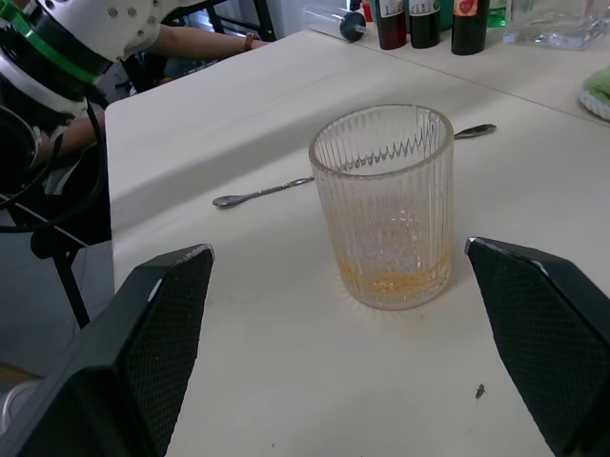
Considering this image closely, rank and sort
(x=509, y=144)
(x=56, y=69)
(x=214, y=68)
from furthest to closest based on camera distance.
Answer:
(x=214, y=68), (x=509, y=144), (x=56, y=69)

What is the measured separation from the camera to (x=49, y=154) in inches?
11.69

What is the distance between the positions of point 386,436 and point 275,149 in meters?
0.285

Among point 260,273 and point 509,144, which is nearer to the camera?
point 260,273

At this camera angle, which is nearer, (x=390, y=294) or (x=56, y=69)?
(x=390, y=294)

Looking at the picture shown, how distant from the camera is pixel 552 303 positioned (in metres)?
0.068

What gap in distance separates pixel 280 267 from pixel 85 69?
0.650ft

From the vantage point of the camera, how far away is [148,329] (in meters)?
0.063

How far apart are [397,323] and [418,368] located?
0.029m

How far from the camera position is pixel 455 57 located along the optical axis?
458mm

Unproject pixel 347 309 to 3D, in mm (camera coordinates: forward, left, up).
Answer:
(224, -25, -50)

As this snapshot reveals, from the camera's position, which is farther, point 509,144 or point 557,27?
point 557,27

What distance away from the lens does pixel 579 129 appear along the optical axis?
298 millimetres

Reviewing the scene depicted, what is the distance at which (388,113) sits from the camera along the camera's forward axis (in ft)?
0.678

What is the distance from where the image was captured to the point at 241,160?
384mm

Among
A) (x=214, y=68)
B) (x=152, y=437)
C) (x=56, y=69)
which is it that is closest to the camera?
(x=152, y=437)

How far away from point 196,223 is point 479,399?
0.244 meters

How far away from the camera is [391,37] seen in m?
0.513

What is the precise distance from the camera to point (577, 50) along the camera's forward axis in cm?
40.2

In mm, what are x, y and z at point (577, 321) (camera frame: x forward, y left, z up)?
(63, -46, -16)

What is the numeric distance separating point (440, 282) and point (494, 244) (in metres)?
0.125

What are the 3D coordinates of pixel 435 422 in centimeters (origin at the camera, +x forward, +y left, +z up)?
(16.5, -5.7, -8.7)

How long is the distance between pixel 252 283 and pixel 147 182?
0.209m
